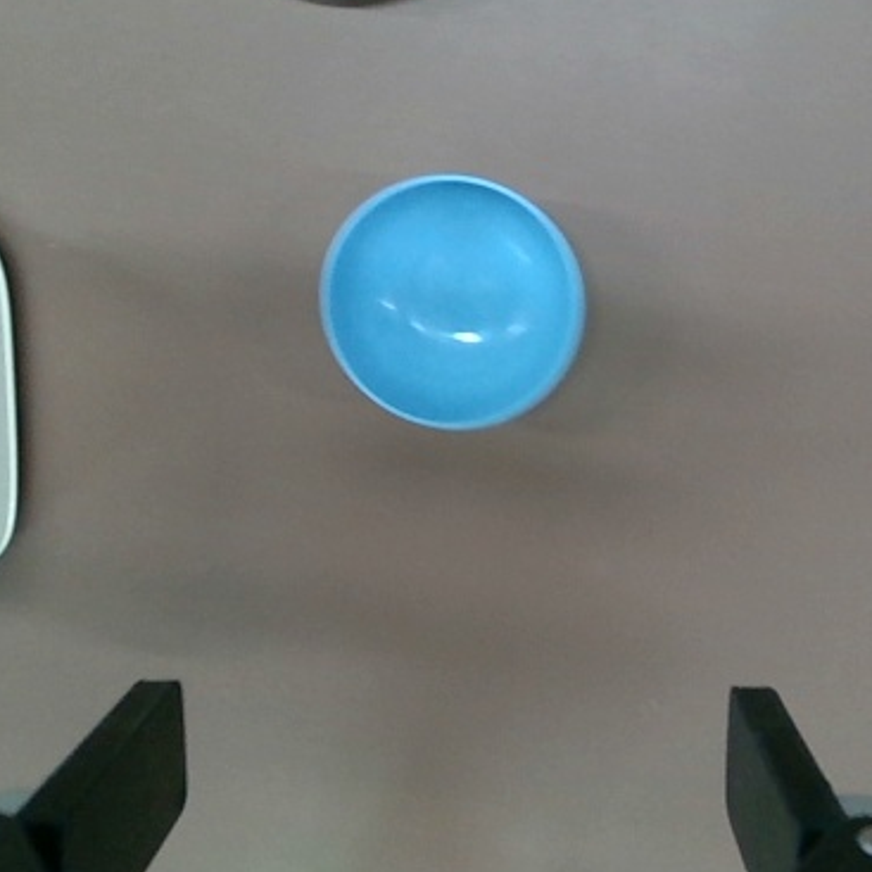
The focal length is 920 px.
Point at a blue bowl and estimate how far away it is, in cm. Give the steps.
Pixel: (455, 300)
Opposite edges: (319, 302), (585, 302)
Size in pixels = 585 - 319 = 266 px
Actual size ≈ 13.9 cm
Depth = focal length * actual size / size in pixels = 920 * 13.9 / 266 = 48.1 cm
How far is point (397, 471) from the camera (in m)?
0.562
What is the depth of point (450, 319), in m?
0.531
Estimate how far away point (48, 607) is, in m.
0.593
